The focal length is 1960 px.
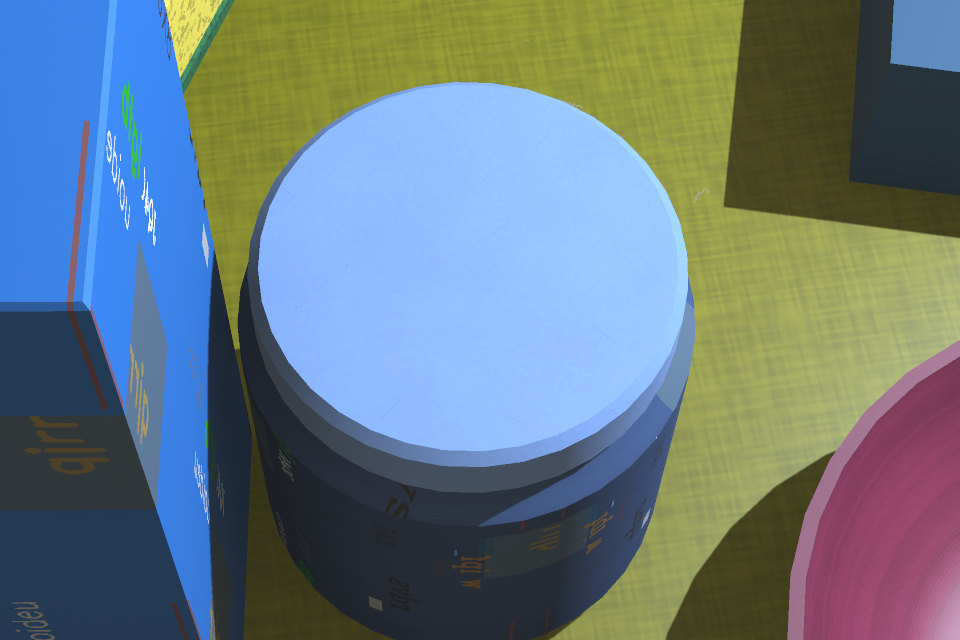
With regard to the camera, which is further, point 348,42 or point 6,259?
point 348,42

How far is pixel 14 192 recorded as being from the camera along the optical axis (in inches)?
9.09

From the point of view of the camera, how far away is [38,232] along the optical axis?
0.228 m

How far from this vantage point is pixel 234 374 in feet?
1.275

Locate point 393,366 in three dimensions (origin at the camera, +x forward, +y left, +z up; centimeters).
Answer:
(33.0, 1.5, -0.8)

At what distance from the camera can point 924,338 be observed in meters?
0.441

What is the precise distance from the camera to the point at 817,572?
0.381 m

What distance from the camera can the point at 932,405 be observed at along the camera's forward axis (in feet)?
1.318

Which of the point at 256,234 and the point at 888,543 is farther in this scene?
the point at 888,543

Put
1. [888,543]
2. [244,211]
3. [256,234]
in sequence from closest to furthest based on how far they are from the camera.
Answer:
[256,234], [888,543], [244,211]

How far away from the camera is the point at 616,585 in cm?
41.3

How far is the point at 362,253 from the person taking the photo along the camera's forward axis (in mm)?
340

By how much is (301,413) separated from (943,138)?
180 millimetres

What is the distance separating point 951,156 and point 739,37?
64 mm

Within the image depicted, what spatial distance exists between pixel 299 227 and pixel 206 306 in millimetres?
21

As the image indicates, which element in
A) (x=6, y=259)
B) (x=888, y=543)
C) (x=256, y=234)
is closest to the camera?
(x=6, y=259)

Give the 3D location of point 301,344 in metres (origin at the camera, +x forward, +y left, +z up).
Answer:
(0.332, 0.030, -0.004)

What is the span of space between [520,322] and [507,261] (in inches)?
0.48

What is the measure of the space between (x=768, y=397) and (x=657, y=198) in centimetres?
10.1

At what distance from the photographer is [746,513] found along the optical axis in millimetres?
421

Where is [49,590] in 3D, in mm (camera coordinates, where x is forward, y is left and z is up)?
(307, 67, -42)

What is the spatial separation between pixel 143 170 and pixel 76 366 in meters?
0.039

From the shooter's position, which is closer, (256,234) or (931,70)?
(256,234)
